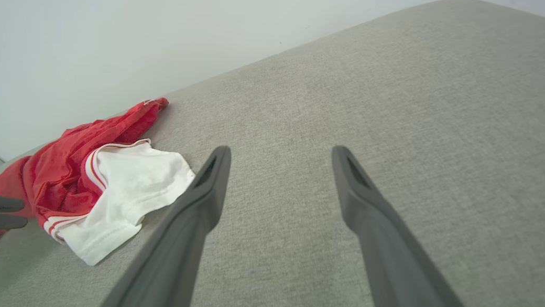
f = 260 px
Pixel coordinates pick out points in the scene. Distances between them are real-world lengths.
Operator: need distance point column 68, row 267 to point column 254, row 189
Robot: 0.182m
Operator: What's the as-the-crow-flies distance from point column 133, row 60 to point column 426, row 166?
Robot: 0.661m
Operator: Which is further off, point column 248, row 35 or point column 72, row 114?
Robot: point column 72, row 114
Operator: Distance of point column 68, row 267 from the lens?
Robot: 0.232m
